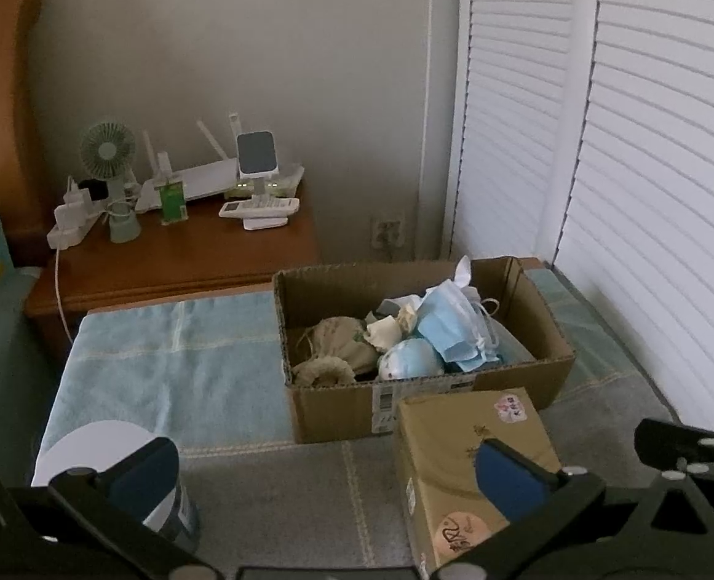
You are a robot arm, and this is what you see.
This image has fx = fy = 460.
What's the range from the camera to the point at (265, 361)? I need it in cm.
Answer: 40.6 centimetres.
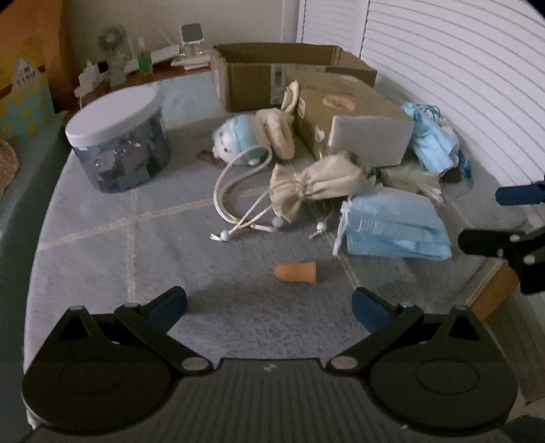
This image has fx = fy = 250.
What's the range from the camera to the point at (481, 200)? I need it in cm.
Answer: 22.0 centimetres.
